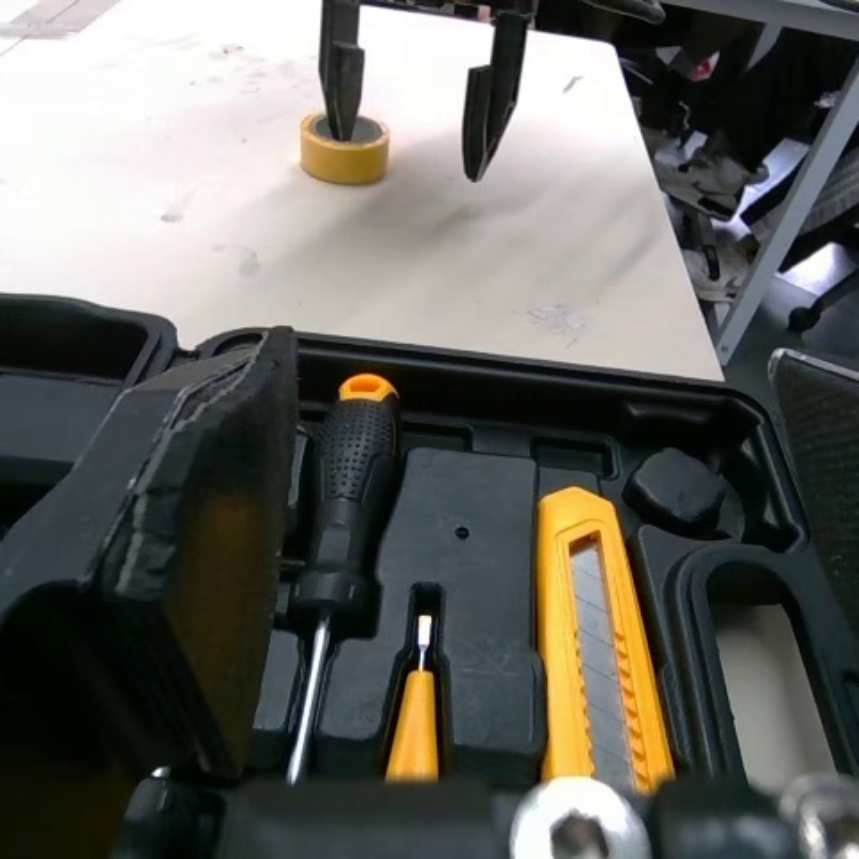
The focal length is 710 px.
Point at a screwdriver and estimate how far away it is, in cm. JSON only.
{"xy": [357, 442], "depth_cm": 20.2}
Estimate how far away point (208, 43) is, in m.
0.511
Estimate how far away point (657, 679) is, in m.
0.170
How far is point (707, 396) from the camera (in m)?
0.236
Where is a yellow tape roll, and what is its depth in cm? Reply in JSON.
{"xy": [340, 161], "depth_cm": 36.9}
